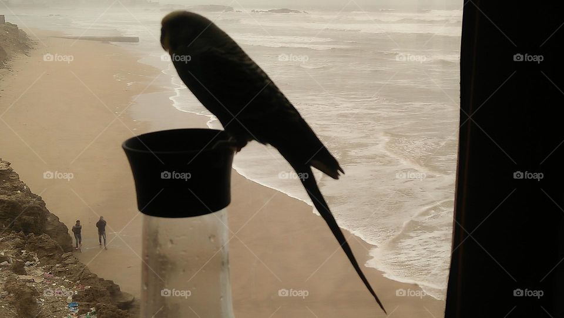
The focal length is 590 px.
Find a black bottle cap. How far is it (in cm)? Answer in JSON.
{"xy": [180, 171], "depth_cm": 26.6}
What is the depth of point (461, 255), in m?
0.360
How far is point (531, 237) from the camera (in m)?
0.350
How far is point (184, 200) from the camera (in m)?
0.272
